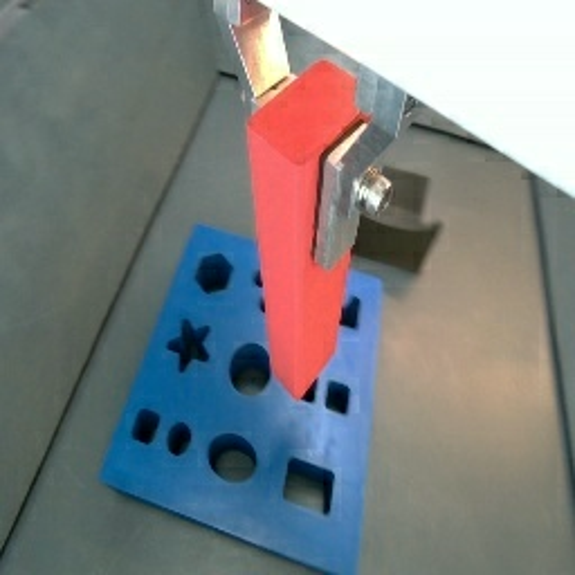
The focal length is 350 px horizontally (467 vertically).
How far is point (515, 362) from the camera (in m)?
0.418
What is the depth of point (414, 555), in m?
0.333
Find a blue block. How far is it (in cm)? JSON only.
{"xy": [205, 405], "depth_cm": 33.4}
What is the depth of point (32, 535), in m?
0.328
